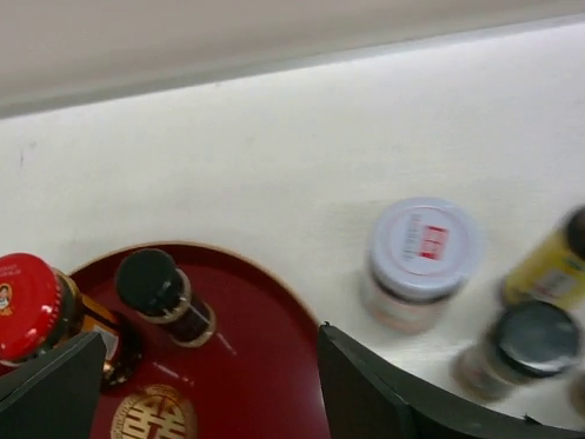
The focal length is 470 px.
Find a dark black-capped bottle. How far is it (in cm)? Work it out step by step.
Location: (150, 281)
Edges: (145, 319), (188, 277)
Size in the image = √((188 - 145)² + (319 - 277)²) = 60 px
Actual size ≈ 3.9 cm
Depth = focal length × actual size / size in the image = 470 × 3.9 / 60 = 30.6 cm
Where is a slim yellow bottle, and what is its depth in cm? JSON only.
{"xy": [558, 274], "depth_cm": 26.1}
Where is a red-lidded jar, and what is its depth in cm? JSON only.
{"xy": [22, 307], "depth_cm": 26.3}
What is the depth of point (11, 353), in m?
0.258
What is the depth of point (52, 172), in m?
0.487
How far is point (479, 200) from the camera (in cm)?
36.8
